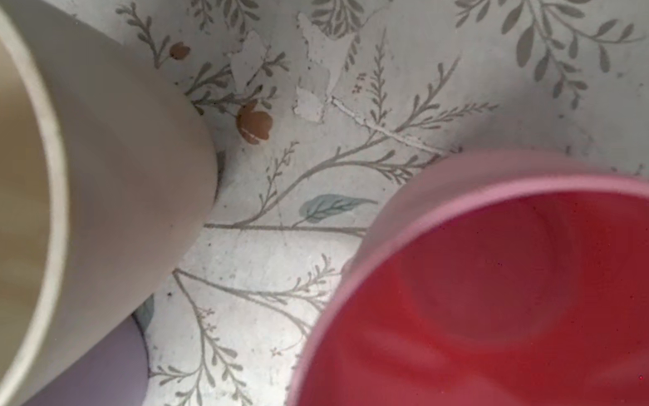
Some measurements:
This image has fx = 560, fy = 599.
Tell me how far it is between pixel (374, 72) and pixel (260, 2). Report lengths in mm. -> about 41 millimeters
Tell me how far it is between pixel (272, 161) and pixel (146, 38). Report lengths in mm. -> about 55 millimeters
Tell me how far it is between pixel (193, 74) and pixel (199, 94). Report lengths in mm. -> about 6 millimeters
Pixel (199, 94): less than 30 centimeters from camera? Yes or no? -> yes
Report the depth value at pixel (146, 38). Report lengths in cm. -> about 18.0 centimeters
